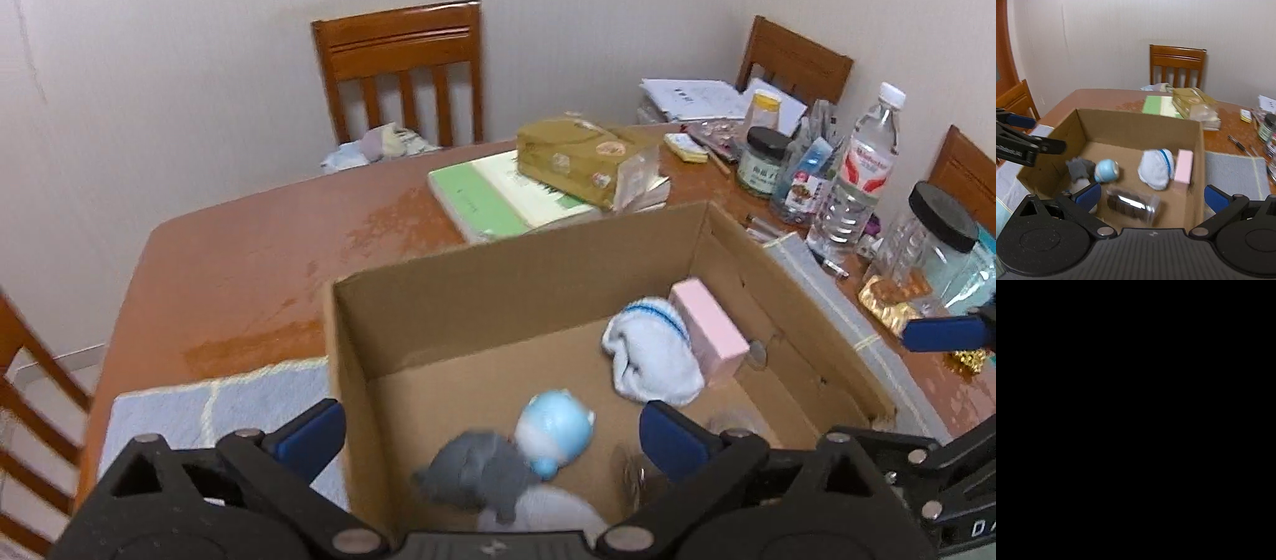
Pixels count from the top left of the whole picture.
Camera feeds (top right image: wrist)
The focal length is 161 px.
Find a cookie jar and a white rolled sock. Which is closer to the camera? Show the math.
Cookie jar: at (1133, 204), depth ≈ 24.1 cm
White rolled sock: at (1156, 169), depth ≈ 30.4 cm
Comparison: 24.1 < 30.4
Closer: cookie jar
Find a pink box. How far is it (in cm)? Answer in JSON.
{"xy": [1183, 169], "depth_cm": 30.2}
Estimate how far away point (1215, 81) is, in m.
1.041
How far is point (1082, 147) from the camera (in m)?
0.397
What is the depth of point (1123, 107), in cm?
55.1
